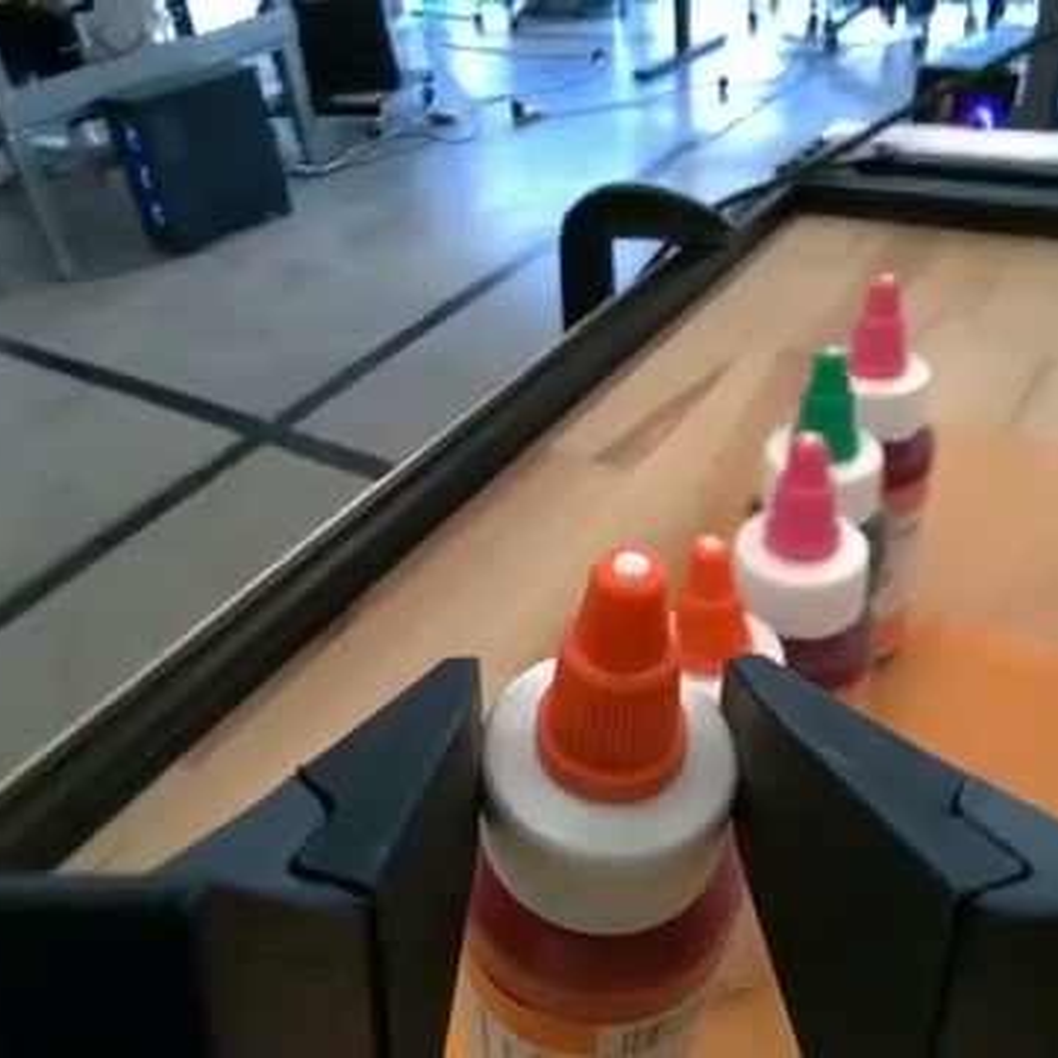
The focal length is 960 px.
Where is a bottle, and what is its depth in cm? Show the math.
Pixel: (612, 891)
Edges: (486, 803), (730, 803)
Span in pixels = 730 − 486 = 244 px
Real span ≈ 2.4 cm
Distance = focal length × real span ÷ span in pixels = 960 × 2.4 ÷ 244 = 9.4 cm
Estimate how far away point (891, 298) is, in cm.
23.5
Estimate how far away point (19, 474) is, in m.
2.083
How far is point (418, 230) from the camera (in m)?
2.983
